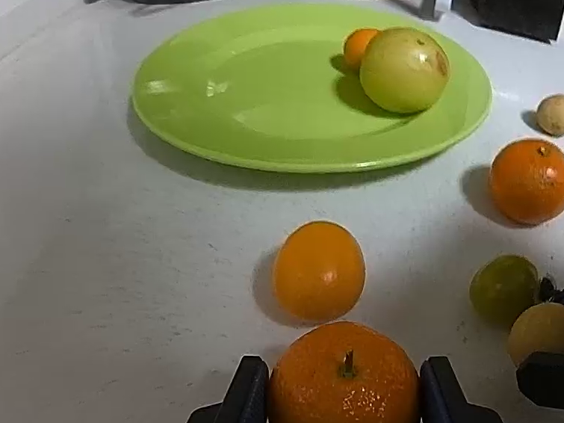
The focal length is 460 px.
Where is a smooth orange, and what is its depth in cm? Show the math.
Location: (317, 264)
Edge pixels: (273, 272), (364, 272)
Size in the image = 364 − 273 = 91 px
Physical size ≈ 3.2 cm
Distance = focal length × physical size / size in the image = 460 × 3.2 / 91 = 16.2 cm
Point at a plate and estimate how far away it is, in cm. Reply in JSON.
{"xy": [251, 89], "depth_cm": 26.9}
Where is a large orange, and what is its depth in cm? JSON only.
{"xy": [342, 403], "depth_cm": 10.2}
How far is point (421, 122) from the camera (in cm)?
24.1
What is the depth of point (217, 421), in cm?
9.0
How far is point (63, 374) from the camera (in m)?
0.144
